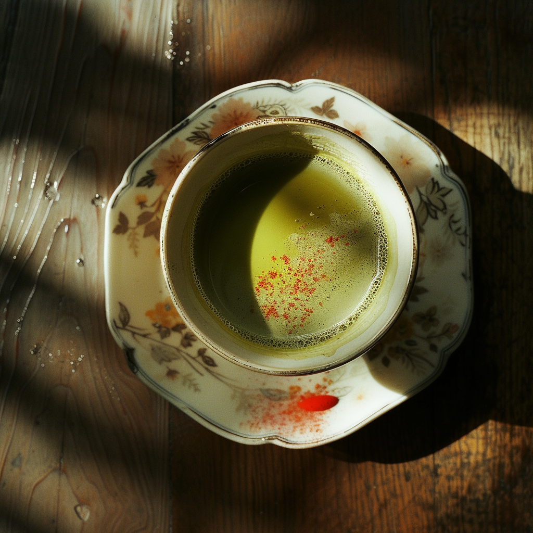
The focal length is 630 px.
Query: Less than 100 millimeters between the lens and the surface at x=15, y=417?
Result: No
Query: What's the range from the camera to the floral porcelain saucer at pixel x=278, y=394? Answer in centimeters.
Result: Roughly 24.4 centimeters
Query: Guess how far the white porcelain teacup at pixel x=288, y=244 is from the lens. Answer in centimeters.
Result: Roughly 25.0 centimeters
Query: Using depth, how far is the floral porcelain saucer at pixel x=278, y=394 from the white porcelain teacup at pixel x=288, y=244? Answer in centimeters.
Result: Roughly 5.8 centimeters
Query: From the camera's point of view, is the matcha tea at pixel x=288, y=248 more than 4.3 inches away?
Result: Yes
